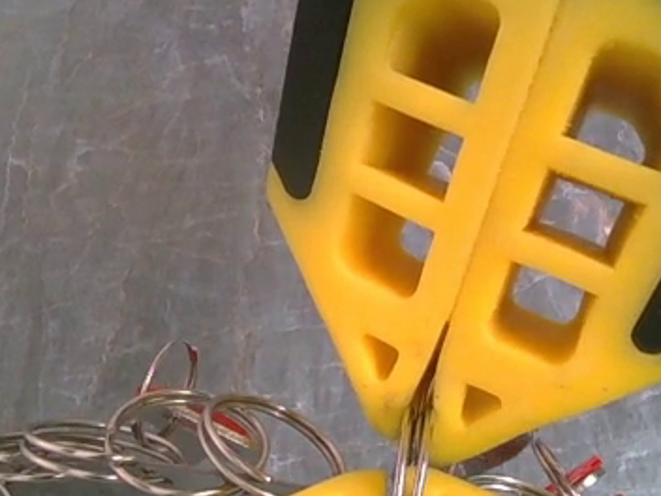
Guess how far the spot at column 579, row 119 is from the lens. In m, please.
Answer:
Around 0.075 m.
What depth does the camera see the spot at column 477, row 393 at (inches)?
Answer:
Around 3.5 in.
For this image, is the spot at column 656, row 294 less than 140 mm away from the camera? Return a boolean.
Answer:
True
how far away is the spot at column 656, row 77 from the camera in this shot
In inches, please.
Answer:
Around 2.7 in.
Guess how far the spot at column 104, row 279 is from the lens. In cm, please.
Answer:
Around 33.1 cm.
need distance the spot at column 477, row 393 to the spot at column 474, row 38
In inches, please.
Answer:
Around 1.7 in.
